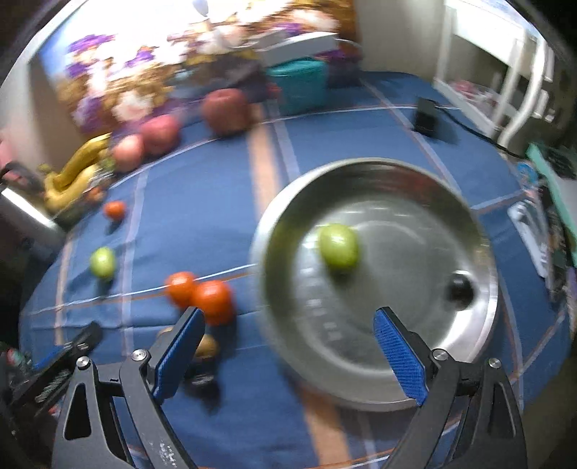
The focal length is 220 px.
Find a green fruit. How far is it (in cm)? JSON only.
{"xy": [337, 240], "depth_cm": 18.6}
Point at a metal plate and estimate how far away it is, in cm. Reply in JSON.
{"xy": [419, 233], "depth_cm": 20.2}
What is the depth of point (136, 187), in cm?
29.8
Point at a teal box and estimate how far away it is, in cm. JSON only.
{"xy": [301, 80], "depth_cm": 25.4}
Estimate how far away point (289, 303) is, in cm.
18.7
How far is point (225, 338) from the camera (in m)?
0.188
